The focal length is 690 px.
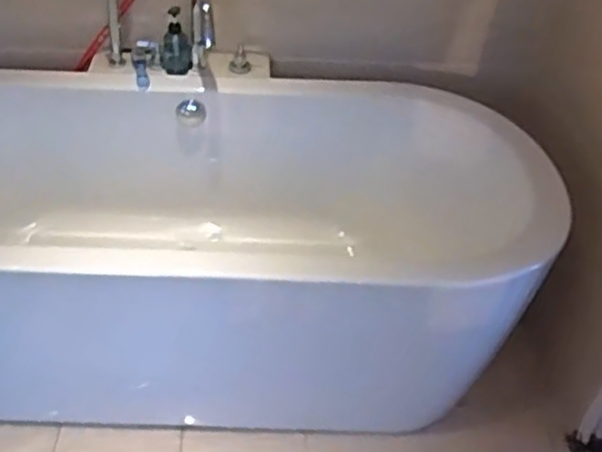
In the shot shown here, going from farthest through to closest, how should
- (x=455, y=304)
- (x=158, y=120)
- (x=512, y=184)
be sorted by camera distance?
1. (x=158, y=120)
2. (x=512, y=184)
3. (x=455, y=304)

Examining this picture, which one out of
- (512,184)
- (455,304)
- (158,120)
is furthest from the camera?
(158,120)

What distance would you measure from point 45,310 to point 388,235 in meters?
0.829

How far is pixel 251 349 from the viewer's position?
151.7 centimetres

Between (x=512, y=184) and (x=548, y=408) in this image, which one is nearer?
(x=512, y=184)

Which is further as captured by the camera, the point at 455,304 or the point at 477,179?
the point at 477,179

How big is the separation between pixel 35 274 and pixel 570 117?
1.281 meters

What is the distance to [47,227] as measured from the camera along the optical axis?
175.3 cm

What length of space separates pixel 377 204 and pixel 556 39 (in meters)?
0.574

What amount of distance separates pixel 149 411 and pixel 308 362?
39.8cm

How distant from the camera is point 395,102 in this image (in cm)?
166.4

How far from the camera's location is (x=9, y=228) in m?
1.698

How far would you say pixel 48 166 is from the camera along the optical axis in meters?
1.668

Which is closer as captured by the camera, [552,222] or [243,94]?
[552,222]

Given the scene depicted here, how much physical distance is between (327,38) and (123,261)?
32.72 inches

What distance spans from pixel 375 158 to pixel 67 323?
0.825 m

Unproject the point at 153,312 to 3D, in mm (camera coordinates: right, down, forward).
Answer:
(-320, 185, 1465)

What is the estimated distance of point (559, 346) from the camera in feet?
5.754

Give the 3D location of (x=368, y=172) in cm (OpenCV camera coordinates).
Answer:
(16.3, -13.4, 172.4)

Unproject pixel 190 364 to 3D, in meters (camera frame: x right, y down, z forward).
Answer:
(-0.252, 0.312, 1.553)

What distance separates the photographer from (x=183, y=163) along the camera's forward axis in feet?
5.721

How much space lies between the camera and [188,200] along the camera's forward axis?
1.785 metres

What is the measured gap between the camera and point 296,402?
157.8cm
